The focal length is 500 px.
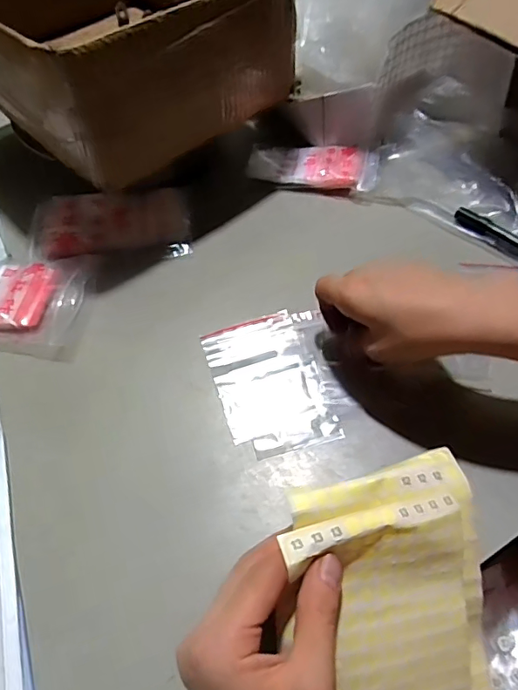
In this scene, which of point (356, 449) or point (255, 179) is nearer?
point (356, 449)

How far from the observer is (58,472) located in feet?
1.26

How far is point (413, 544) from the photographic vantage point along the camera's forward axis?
0.30 meters

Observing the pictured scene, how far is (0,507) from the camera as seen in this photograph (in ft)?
1.16

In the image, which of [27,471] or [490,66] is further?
[490,66]

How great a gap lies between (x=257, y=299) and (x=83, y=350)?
0.532 ft

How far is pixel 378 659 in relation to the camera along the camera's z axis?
0.30 m

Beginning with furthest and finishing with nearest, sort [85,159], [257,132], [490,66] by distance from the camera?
1. [257,132]
2. [490,66]
3. [85,159]

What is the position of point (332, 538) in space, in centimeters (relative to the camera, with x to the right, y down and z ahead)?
(4.0, 10.6, 27.4)

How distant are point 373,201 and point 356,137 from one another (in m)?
0.08

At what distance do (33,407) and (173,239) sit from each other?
20.9cm

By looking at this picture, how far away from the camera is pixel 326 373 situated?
0.42m

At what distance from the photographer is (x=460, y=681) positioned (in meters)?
0.31

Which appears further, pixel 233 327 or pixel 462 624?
pixel 233 327

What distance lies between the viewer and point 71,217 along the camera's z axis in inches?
20.16

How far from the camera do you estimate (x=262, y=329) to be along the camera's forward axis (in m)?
0.44

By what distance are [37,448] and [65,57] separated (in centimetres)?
28.9

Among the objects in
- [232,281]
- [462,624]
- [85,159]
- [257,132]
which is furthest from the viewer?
[257,132]

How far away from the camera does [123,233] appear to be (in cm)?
49.6

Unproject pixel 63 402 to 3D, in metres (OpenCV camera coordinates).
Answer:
(-0.162, 0.047, 0.414)

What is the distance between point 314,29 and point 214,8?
0.14 meters

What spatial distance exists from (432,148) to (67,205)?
0.39 meters

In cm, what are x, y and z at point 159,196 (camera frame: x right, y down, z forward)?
(-10.8, -16.0, 54.0)
